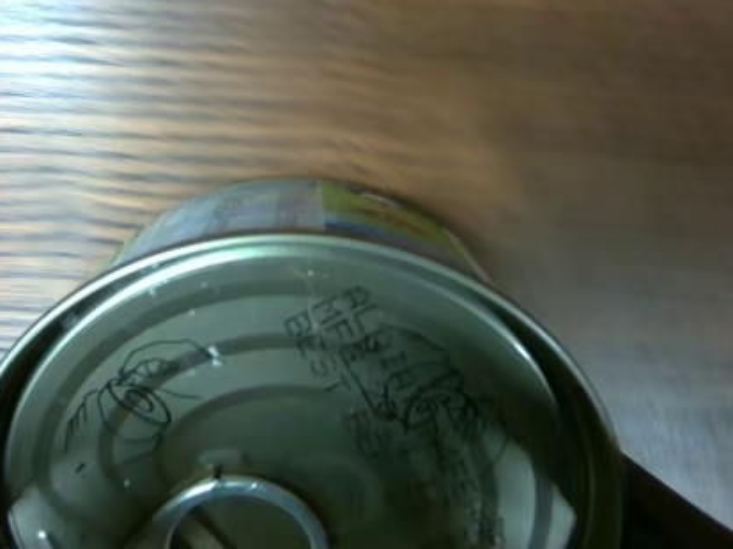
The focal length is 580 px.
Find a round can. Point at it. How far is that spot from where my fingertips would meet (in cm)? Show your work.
Where the fingertips would meet: at (289, 434), depth ≈ 9.5 cm
Round can: at (287, 388), depth ≈ 7.0 cm
Forward = object depth - fingertip depth = 7.0 - 9.5 = -2.5 cm
Right of the fingertips ≈ 0.0 cm
Down from the fingertips ≈ -1.5 cm
Distance = sqrt(forward^2 + right^2 + down^2) = sqrt((-2.5)^2 + 0.0^2 + (-1.5)^2) = 2.9 cm
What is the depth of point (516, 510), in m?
0.074
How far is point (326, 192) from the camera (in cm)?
8.3
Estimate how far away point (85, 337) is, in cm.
6.9
